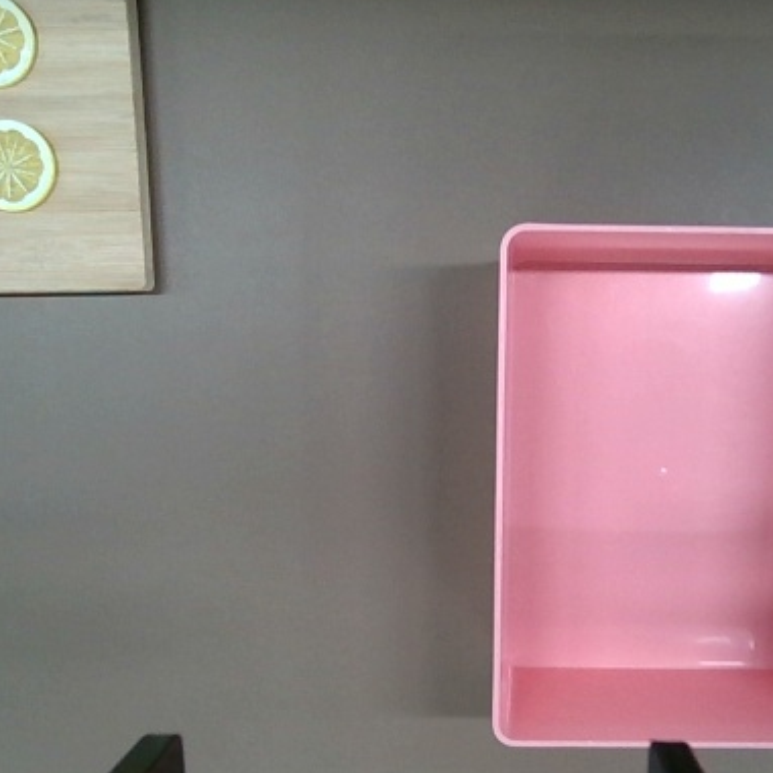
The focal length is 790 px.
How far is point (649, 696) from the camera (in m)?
0.555
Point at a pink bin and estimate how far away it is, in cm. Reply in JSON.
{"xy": [702, 379], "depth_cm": 56.3}
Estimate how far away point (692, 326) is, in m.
0.557
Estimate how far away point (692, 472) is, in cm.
57.4
